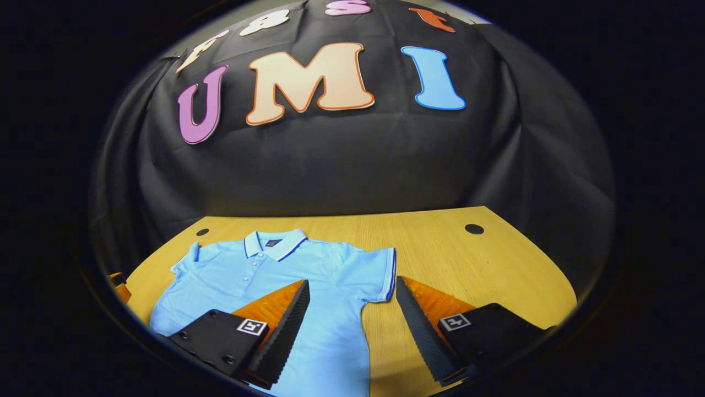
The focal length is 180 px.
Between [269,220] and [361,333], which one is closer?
[361,333]

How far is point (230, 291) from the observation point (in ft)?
0.740

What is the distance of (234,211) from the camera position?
0.520 meters

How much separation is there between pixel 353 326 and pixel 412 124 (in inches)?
20.54

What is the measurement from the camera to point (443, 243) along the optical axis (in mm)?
351

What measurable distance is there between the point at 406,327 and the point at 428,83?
0.643 m

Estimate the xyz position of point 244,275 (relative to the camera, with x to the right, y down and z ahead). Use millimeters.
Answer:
(-217, 163, 275)

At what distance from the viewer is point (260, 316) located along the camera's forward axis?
0.240 ft

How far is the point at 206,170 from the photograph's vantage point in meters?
0.437

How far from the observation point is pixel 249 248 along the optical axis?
0.359m

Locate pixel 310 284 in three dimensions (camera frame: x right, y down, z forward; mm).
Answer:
(-73, 157, 268)

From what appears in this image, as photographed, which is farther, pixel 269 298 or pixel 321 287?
pixel 321 287

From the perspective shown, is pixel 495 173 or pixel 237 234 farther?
pixel 495 173

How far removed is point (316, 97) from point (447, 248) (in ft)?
1.734

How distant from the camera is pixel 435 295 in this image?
0.327ft

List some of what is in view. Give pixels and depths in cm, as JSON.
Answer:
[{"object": "wooden table", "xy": [484, 264], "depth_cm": 26.0}, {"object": "light blue polo shirt", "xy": [286, 275], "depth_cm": 28.2}]

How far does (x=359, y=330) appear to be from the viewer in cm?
17.7

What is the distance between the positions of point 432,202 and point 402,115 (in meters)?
0.317
